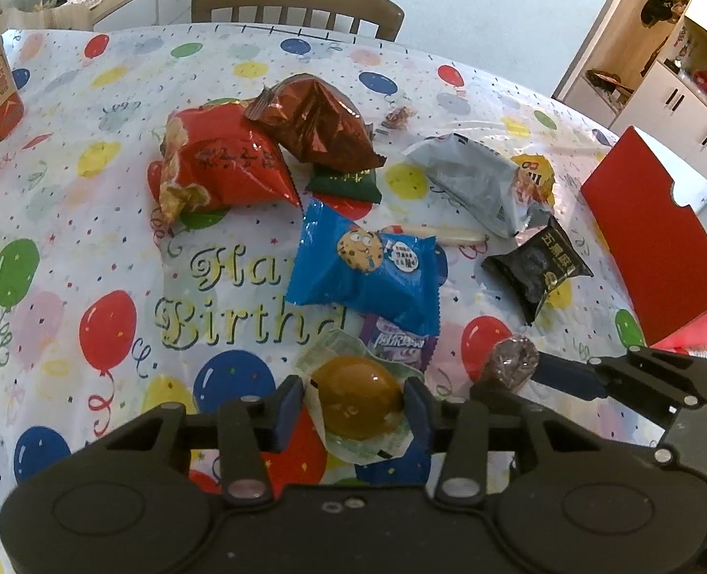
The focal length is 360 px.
distance from camera to the yellow cake at pixel 357,396? I need it in centimeters. Tell me briefly.
Answer: That's 14.2 cm.
What is the distance between the camera and pixel 454,487? I need it in centimeters. Tell me briefly.
Answer: That's 5.9 cm.
Which object lies further away from the lens, pixel 483,570 or pixel 548,129? Tell me briefly.
Answer: Pixel 548,129, it's more distant.
So how far away from us is pixel 477,320 in this picture? I need it in centimeters. Tell me briefly.
Answer: Roughly 21.7 cm.
Which lies at the greater depth: pixel 389,45 or pixel 563,215? Tell me briefly.
Answer: Pixel 389,45 is the more distant one.
